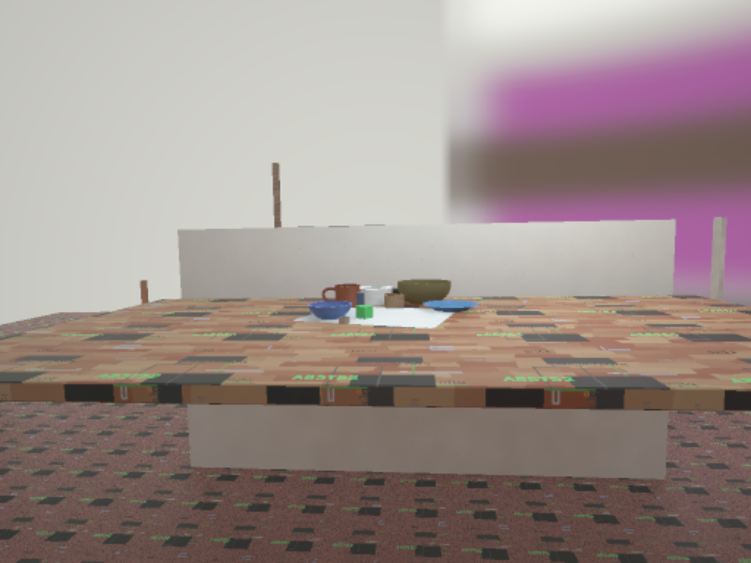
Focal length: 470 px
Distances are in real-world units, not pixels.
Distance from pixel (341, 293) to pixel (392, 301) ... 15 centimeters
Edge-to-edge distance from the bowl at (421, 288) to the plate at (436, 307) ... 2 centimeters
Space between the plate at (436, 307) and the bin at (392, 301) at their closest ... 6 centimeters
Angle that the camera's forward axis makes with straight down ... 85 degrees
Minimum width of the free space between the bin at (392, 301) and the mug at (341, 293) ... 7 centimeters
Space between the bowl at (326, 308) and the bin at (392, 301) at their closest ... 14 centimeters
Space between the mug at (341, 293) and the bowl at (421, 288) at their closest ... 12 centimeters
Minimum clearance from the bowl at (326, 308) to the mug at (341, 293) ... 11 centimeters
